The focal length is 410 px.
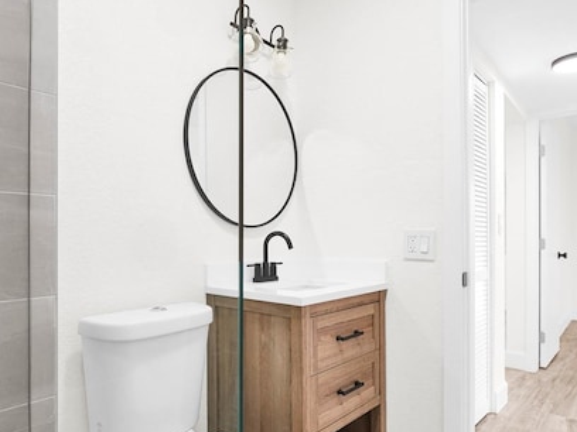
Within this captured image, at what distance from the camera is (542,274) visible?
10.7 feet

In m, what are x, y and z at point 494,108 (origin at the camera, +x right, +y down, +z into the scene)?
(1.18, -0.63, 2.63)

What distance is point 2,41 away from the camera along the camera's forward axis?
0.73 metres

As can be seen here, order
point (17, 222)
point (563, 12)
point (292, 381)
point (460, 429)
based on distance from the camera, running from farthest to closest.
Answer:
point (563, 12) > point (460, 429) > point (292, 381) > point (17, 222)

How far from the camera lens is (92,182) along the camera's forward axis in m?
0.86

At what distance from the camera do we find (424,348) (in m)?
1.61

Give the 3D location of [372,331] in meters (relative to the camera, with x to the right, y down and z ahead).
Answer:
(0.32, 0.45, 1.64)

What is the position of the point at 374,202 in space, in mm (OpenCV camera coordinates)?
(340, -51, 1756)

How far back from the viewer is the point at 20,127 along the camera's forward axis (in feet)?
2.41

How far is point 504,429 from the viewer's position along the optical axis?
7.31 ft

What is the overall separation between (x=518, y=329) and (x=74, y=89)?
11.1 feet

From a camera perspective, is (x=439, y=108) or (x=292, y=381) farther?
(x=439, y=108)

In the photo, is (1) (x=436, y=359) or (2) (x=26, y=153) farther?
(1) (x=436, y=359)

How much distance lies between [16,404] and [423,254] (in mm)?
1377

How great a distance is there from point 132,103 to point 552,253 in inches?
138

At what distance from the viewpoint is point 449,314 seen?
1543 millimetres

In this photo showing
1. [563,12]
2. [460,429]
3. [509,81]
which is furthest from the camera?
[509,81]

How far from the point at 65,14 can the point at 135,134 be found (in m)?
0.29

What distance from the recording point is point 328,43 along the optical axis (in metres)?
1.91

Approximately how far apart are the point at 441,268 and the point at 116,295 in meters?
1.17

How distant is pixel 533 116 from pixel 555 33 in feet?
3.29

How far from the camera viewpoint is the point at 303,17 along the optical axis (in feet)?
6.47

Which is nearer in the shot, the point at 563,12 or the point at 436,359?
the point at 436,359
